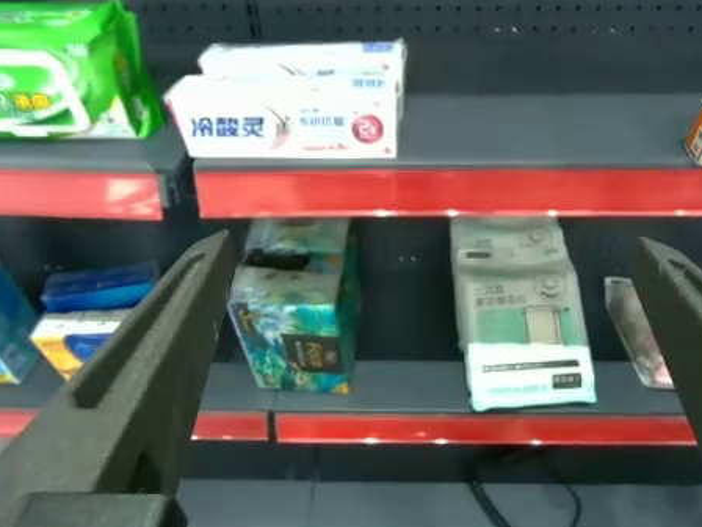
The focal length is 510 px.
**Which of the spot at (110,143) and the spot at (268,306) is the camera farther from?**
the spot at (268,306)

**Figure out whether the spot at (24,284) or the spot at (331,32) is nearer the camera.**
the spot at (331,32)

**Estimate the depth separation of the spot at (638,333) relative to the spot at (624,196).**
30.6 cm

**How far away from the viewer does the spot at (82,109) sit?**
47.4 cm

